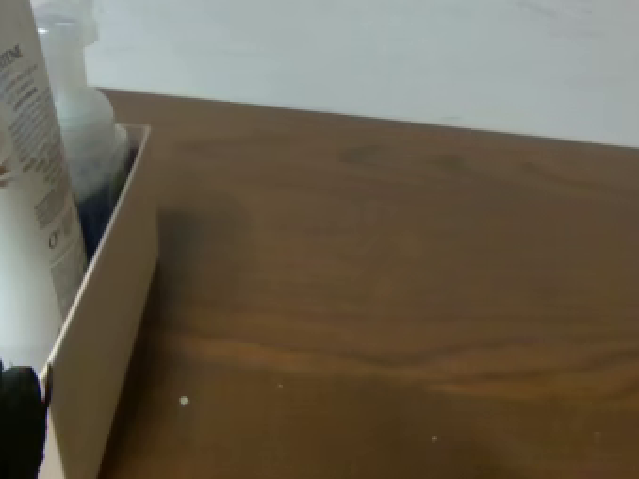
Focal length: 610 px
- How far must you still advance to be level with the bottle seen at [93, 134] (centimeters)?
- Around 19.6 centimeters to go.
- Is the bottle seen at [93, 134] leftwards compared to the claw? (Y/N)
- Y
